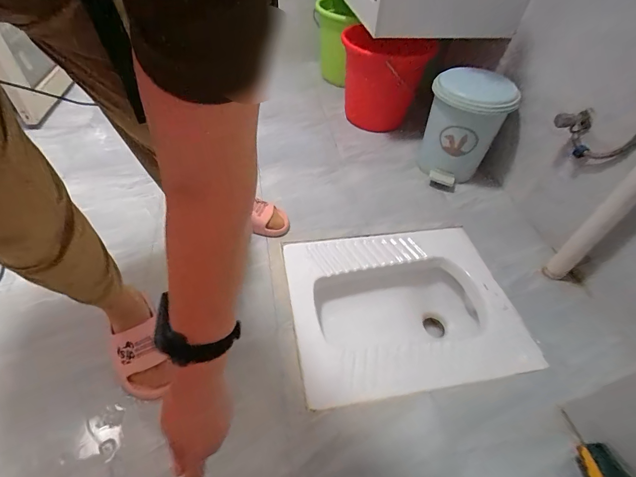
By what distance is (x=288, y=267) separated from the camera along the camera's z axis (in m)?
0.871

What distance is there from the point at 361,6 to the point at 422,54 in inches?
9.65

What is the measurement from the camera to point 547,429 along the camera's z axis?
0.666 meters

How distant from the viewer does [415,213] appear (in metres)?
1.176

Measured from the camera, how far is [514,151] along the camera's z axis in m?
1.095

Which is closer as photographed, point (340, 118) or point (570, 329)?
point (570, 329)

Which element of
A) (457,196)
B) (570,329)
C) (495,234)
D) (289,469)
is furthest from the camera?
(457,196)

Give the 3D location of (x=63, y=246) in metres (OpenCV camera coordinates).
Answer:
(-0.354, 0.012, 0.471)

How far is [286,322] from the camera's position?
2.535ft

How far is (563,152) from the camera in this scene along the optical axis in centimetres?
88.5

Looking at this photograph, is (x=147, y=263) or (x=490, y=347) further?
(x=147, y=263)

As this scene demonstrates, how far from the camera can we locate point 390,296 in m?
0.860

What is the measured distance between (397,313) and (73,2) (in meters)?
0.783

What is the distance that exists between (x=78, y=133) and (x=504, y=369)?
1.567 metres

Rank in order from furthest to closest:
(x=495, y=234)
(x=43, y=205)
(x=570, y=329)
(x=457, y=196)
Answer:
(x=457, y=196) → (x=495, y=234) → (x=570, y=329) → (x=43, y=205)

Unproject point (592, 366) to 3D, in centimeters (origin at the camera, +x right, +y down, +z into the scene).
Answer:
(74.9, 34.8, 92.1)

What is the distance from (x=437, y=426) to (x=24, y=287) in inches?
37.16

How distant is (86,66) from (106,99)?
0.049 meters

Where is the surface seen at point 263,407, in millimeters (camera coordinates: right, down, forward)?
(-109, 339, 679)

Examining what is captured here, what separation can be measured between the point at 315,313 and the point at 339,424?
0.241 metres

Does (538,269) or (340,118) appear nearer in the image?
(538,269)

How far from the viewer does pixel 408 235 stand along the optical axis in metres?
0.989

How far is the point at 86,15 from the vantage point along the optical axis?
1.322 ft
